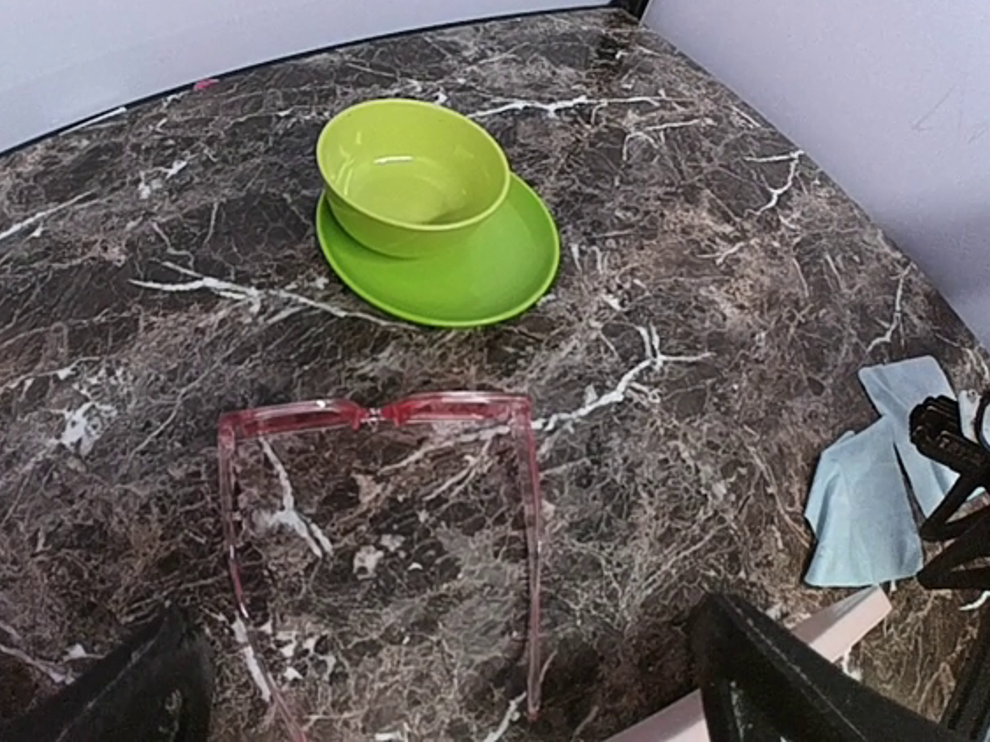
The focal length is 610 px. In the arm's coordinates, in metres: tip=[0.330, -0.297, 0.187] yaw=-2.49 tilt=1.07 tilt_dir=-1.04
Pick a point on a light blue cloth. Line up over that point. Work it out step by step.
Light blue cloth: pixel (857, 512)
Spot straight below the gripper: (370, 681)
Gap right in the image ≈ 0.305 m
Gap up in the image ≈ 0.075 m
Image right, in the arm's axes = (cos(yaw), sin(yaw)) = (cos(-2.49), sin(-2.49)) = (-0.795, -0.606)
Image up, in the arm's axes = (-sin(yaw), cos(yaw)) = (0.606, -0.795)
Move = gap right × image right + gap up × image up = 0.305 × (-0.795, -0.606) + 0.075 × (0.606, -0.795) = (-0.197, -0.244) m
New position = tip + move = (0.330, -0.297) + (-0.197, -0.244) = (0.133, -0.541) m
Length of the move = √((-0.197)² + (-0.244)²) = 0.314 m
Lined up to begin with (within 0.02 m)? 0.314 ≥ 0.02, so no
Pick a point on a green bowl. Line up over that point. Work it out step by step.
Green bowl: pixel (415, 174)
Spot straight below the gripper: (370, 681)
Gap right in the image ≈ 0.010 m
Gap up in the image ≈ 0.295 m
Image right, in the arm's axes = (cos(yaw), sin(yaw)) = (cos(-2.49), sin(-2.49)) = (-0.795, -0.606)
Image up, in the arm's axes = (-sin(yaw), cos(yaw)) = (0.606, -0.795)
Move = gap right × image right + gap up × image up = 0.010 × (-0.795, -0.606) + 0.295 × (0.606, -0.795) = (0.171, -0.241) m
New position = tip + move = (0.330, -0.297) + (0.171, -0.241) = (0.501, -0.538) m
Length of the move = √(0.171² + (-0.241)²) = 0.296 m
Lined up to begin with (within 0.02 m)? 0.296 ≥ 0.02, so no
